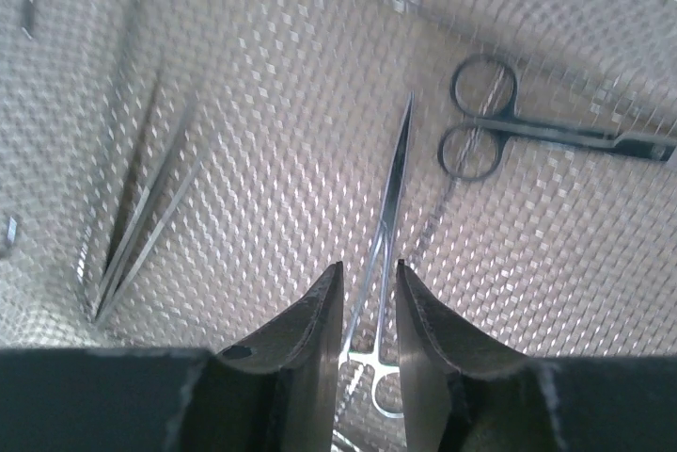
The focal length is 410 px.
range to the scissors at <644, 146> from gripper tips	12.8 cm
